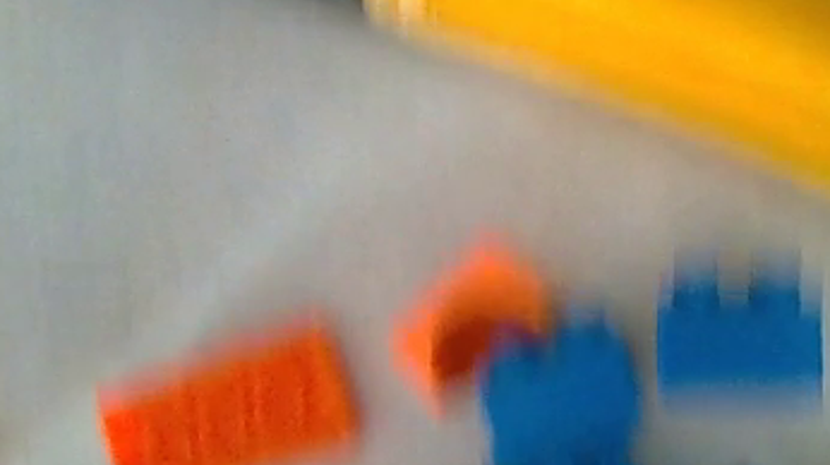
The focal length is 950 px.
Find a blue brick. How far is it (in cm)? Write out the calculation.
Pixel: (749, 341)
Endpoints: (658, 331), (821, 334)
Size in the image = sqrt((821 - 658)^2 + (334 - 331)^2) = 163 px
Physical size: about 3.1 cm
Depth = focal length * physical size / size in the image = 950 * 3.1 / 163 = 18.1 cm
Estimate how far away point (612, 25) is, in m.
0.186
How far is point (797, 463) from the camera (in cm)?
21.2
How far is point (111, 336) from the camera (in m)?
0.253
